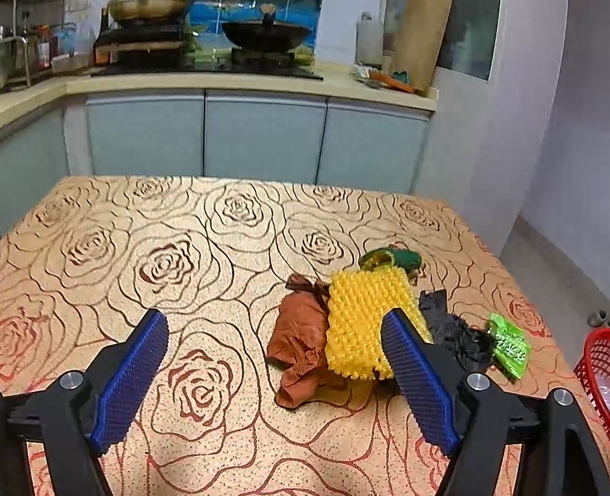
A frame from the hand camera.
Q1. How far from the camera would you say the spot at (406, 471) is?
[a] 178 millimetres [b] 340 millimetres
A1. a

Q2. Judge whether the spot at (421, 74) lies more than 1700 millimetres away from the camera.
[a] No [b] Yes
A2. a

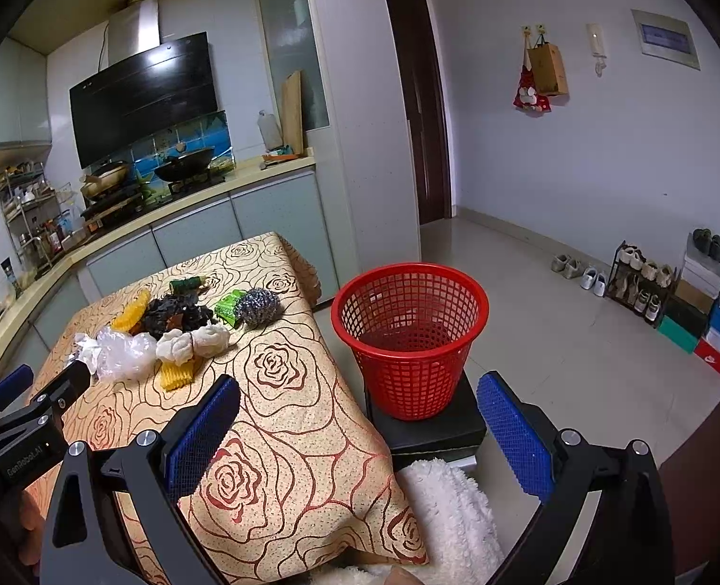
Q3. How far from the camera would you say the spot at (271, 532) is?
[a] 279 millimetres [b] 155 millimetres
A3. b

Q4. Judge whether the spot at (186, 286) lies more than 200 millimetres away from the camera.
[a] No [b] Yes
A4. b

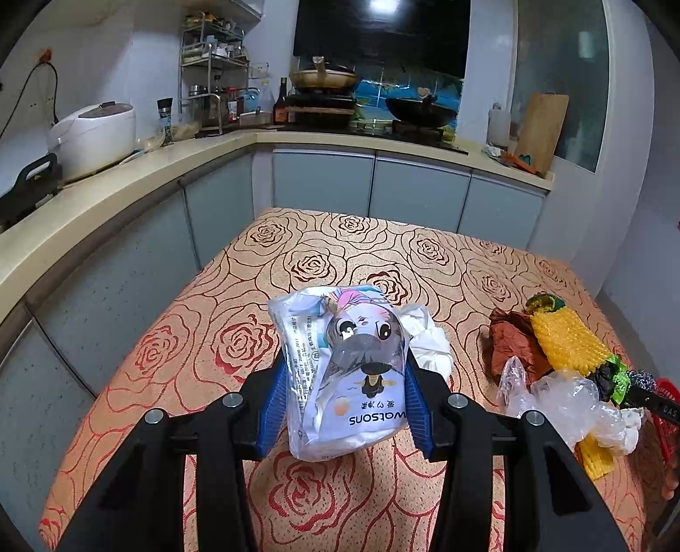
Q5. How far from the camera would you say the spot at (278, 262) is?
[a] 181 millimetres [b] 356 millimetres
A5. b

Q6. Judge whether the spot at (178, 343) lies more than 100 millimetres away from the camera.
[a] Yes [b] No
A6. a

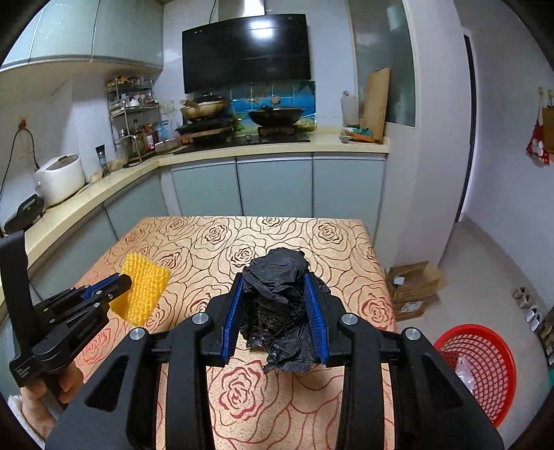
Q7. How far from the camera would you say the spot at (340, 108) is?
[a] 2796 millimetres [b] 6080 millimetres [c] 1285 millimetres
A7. c

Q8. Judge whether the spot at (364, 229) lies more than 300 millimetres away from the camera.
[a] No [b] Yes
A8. b

